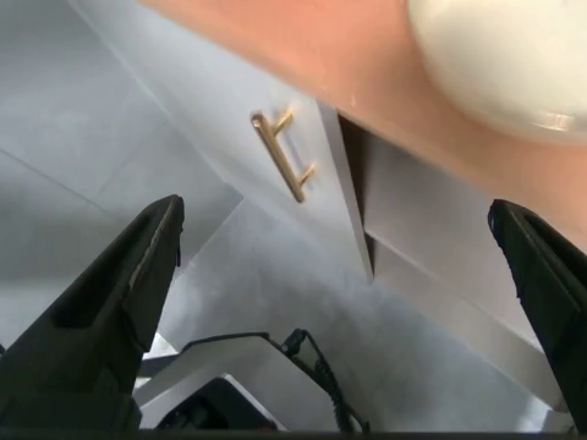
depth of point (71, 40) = 0.540 metres
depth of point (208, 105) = 0.430 metres
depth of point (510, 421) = 0.757 metres
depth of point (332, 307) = 0.936 metres
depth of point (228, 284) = 1.025 metres
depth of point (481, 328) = 0.714 metres
